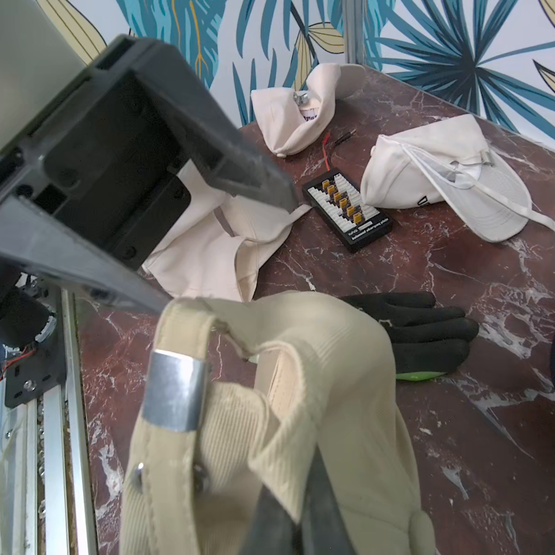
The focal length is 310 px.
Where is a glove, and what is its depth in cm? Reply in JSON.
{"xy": [431, 334], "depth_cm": 31.9}
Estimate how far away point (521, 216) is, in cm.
38.8
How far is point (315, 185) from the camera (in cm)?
48.8
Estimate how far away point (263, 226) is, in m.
0.442
